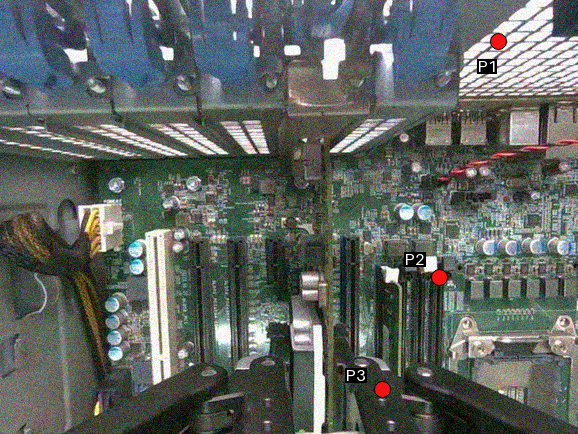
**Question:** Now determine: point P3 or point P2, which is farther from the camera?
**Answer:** Point P2.

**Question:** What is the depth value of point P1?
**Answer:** 9.7 centimeters.

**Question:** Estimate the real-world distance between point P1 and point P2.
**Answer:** 12.2 centimeters.

